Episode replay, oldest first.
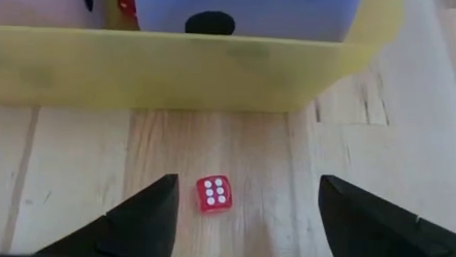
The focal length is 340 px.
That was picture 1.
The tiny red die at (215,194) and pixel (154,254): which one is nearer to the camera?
pixel (154,254)

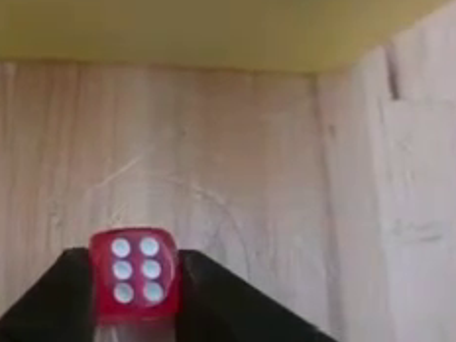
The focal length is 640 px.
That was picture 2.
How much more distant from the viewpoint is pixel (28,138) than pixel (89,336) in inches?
1.2 in

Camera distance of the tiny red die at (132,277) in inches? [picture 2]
4.0 in

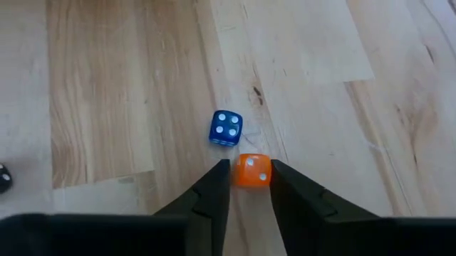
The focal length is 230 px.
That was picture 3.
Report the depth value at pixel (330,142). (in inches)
4.8 in

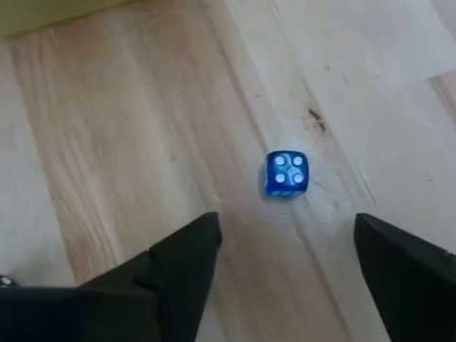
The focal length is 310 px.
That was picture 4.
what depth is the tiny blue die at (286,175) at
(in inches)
4.0 in

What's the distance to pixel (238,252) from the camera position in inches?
4.3 in

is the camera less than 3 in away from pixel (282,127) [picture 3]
no

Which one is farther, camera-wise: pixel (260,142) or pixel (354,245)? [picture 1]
pixel (260,142)

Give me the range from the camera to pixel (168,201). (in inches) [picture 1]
3.5 in

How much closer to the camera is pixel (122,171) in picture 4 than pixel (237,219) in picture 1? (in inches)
1.3 in

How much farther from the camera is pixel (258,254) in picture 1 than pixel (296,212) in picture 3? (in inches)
2.8 in

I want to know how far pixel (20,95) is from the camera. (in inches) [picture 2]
4.6 in

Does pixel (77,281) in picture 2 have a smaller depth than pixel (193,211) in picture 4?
yes

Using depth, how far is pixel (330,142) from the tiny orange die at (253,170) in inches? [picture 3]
1.9 in

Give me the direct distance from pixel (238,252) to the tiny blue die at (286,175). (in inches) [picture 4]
1.3 in

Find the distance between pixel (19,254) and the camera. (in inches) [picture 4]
4.4 in

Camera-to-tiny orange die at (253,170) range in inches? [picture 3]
4.1 in

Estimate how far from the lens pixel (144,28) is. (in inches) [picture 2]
4.3 in

